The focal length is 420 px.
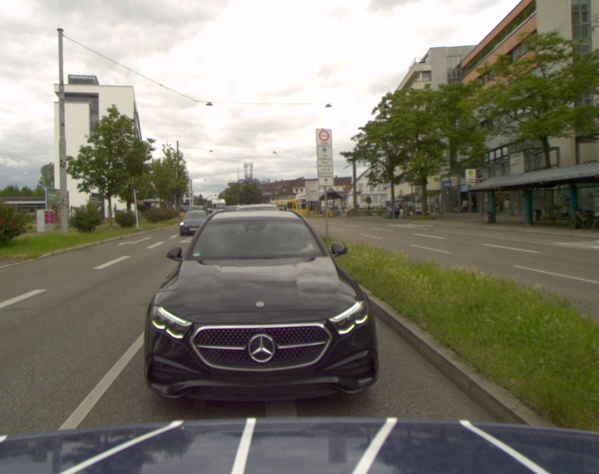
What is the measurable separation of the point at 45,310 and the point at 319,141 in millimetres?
10137

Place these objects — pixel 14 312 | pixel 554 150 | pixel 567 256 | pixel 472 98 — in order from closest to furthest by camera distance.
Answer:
1. pixel 14 312
2. pixel 567 256
3. pixel 472 98
4. pixel 554 150

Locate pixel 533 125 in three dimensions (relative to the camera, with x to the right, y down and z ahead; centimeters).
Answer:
(1411, -694, 2702)

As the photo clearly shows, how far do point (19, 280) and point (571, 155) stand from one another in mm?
41344

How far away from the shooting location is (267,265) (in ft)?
17.1

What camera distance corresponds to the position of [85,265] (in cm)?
1254

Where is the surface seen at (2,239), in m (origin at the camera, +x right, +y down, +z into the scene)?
(-11.05, 0.12, 14.23)

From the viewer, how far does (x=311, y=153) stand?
14.5 metres

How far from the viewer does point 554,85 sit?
28053 millimetres

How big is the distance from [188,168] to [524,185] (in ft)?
126

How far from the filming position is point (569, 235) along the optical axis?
22.3 metres

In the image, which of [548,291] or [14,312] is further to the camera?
[548,291]

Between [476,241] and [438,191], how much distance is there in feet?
147

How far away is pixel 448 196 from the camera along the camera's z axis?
61669mm

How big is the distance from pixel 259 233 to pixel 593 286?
26.4 ft

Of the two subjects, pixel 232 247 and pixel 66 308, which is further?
pixel 66 308

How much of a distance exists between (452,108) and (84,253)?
35812 millimetres

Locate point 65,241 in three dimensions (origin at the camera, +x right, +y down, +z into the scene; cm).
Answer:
(-1023, 18, 1700)

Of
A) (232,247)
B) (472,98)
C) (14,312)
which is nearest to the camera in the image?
(232,247)

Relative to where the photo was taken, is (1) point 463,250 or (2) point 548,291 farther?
(1) point 463,250

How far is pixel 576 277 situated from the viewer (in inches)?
415

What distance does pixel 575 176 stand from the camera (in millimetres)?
23175

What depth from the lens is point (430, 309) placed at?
16.4ft
